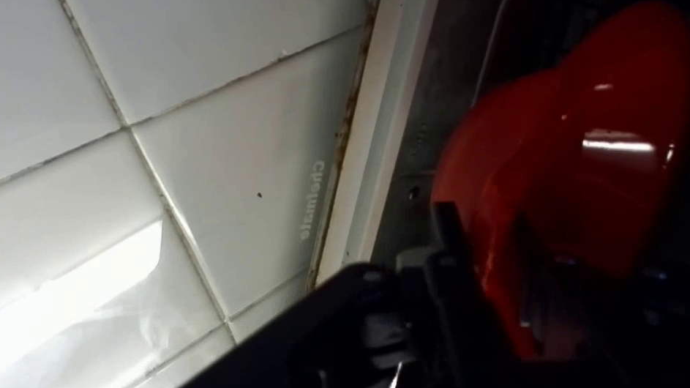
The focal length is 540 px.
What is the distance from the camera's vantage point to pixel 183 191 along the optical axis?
222 mm

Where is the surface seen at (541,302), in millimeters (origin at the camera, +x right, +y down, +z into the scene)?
(50, 27, 134)

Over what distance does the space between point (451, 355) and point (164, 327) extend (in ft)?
0.62

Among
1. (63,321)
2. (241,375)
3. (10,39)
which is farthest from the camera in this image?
(63,321)

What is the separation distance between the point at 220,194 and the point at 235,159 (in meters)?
0.02

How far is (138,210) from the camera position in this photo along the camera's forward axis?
0.21 metres

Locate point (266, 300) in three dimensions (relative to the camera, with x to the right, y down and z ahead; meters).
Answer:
(-0.039, 0.053, 0.276)

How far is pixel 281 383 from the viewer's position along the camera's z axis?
0.298 feet

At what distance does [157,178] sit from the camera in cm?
21.3

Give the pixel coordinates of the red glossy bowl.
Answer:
(615, 94)

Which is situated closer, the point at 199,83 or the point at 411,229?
the point at 199,83

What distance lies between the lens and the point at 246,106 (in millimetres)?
221

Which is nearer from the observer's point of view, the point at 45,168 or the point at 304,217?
the point at 45,168

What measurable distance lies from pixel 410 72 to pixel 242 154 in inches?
3.08

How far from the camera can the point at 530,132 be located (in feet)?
0.51

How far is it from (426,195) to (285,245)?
0.247ft

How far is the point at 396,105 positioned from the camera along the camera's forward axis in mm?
221

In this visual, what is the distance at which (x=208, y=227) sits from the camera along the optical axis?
0.776ft
